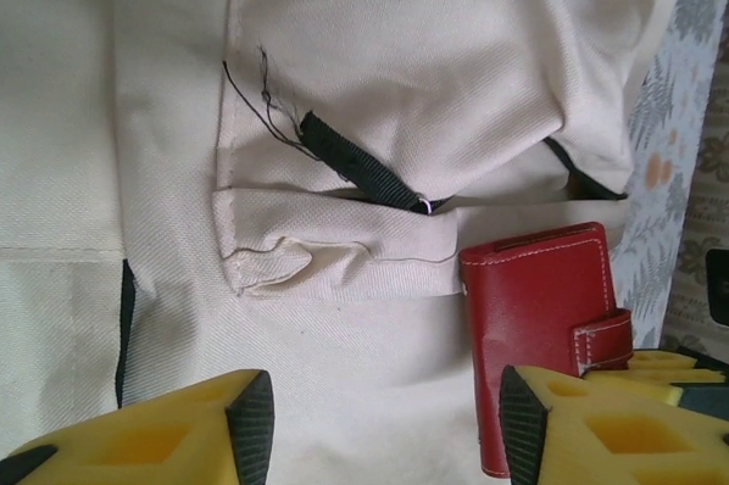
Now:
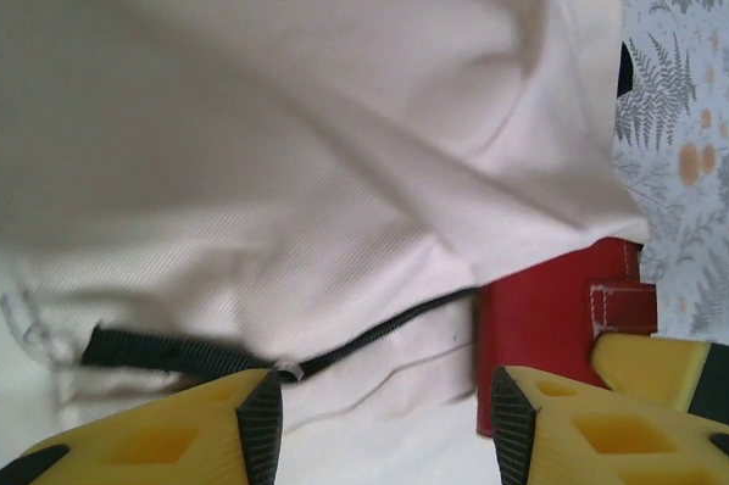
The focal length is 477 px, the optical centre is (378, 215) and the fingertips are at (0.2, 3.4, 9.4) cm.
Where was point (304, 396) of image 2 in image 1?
[424, 229]
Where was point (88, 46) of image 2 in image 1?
out of view
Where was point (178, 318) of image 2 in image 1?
[356, 132]
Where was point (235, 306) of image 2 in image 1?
[396, 135]
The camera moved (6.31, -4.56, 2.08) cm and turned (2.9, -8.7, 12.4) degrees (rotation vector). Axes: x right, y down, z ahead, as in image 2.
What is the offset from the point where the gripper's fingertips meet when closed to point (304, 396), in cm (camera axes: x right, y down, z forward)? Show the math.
Same point in image 1: (424, 229)
Lens distortion: small
With the camera's turn undone = (424, 229) rotated by (-2.9, 8.7, -12.4) degrees = (503, 235)
Disparity in x = 503 − 304 = 199 px
Pixels from centre = 503 − 378 = 125 px
Depth = (focal length × move right − pixels from centre × move ahead) / disparity = (477 × 6.31 − 125 × 2.08) / 199 = (3009.87 − 260) / 199 = 2749.87 / 199 = 13.8 cm
Right of the camera = (x − centre x) × depth / focal length = (304 − 378) × 13.8 / 477 = -2.1 cm
Down from the camera = (y − centre y) × depth / focal length = (396 − 215) × 13.8 / 477 = 5.2 cm
Offset = (right, down, depth) − fingertips = (-2.1, 5.2, 13.8) − (0.2, 3.4, 9.4) = (-2.3, 1.8, 4.4) cm
If I closed now, would that point be between the fingertips? no
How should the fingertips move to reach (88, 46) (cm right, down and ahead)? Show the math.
Same point in image 1: out of view, so can't triangulate
Depth ≈ 11.8 cm
Right of the camera = (x − centre x) × depth / focal length = (88 − 378) × 11.8 / 477 = -7.2 cm
Down from the camera = (y − centre y) × depth / focal length = (46 − 215) × 11.8 / 477 = -4.2 cm
Offset = (right, down, depth) − fingertips = (-7.2, -4.2, 11.8) − (0.2, 3.4, 9.4) = (-7.4, -7.6, 2.4) cm
If I closed now, would that point be between the fingertips? no
